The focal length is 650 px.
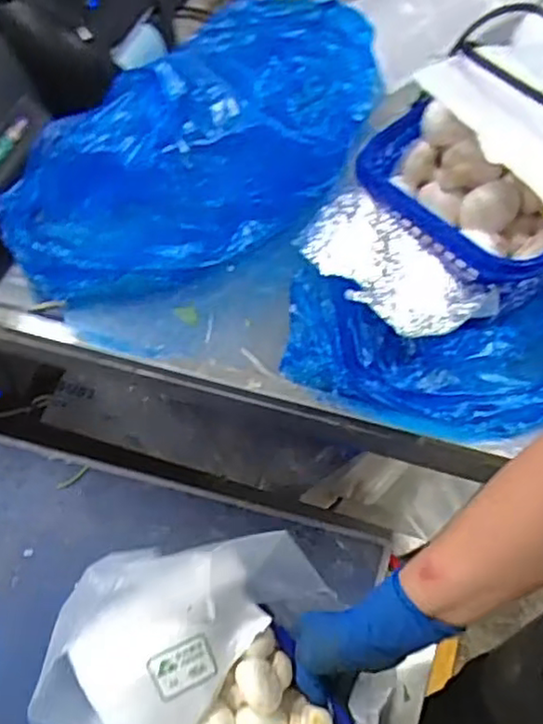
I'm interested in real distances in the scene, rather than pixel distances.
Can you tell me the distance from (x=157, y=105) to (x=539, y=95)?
0.29 meters

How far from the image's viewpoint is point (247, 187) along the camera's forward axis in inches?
26.17

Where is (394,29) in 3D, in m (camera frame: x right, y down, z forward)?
(0.124, -0.369, 0.950)

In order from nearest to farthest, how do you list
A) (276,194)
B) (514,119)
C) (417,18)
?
(514,119), (276,194), (417,18)

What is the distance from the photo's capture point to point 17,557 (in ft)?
2.36

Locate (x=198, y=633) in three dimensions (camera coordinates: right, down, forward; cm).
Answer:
(-6.0, 23.1, 51.2)

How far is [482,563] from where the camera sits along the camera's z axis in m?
0.45

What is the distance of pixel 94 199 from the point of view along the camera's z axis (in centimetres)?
63.4

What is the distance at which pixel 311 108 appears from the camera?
2.598 ft

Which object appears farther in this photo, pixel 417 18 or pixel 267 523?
pixel 417 18

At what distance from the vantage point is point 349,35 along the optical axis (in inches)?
33.26

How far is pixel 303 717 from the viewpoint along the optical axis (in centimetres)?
51.6

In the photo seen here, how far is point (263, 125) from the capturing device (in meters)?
0.65

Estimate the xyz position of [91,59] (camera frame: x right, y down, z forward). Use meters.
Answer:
(-0.197, -0.298, 0.743)

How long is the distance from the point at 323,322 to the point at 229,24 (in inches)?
13.54

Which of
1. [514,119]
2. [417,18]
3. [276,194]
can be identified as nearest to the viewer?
[514,119]

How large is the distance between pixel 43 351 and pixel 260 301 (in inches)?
9.42

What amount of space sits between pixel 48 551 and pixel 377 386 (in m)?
0.43

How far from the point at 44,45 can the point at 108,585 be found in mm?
560

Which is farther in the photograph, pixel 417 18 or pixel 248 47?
pixel 417 18

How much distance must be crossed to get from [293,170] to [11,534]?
0.51 metres

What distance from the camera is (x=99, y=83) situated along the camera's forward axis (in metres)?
0.76
